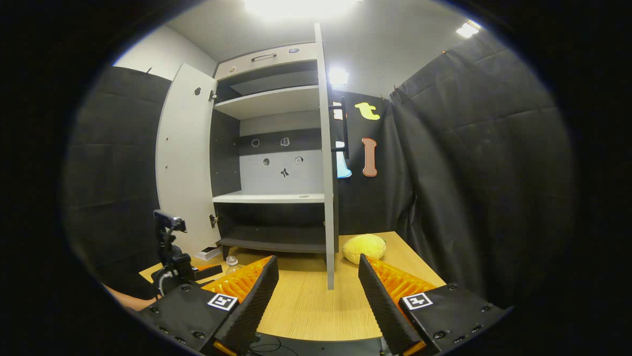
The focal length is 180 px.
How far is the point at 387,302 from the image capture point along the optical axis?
0.067 m

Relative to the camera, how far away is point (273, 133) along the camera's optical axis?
832 mm

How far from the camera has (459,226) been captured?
0.689 meters

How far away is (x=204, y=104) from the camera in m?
0.535

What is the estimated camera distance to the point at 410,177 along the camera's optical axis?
1.160 meters

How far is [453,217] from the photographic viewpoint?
741 millimetres

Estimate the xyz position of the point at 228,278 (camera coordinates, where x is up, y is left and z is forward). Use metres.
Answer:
(-0.083, 0.066, 0.093)

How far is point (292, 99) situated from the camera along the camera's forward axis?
0.633 m

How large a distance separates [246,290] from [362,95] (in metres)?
1.581

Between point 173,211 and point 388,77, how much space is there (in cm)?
192.0

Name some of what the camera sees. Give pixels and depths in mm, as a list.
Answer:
- bottle (232,264): 329 mm

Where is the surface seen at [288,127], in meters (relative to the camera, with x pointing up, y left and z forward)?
(0.291, 0.137, 0.826)

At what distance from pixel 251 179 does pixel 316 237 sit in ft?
1.584

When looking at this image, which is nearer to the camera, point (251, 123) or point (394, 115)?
point (251, 123)

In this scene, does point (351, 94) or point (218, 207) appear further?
point (351, 94)

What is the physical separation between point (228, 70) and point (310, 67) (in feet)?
1.203

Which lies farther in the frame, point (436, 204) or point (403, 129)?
point (403, 129)

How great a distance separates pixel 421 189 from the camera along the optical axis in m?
1.026
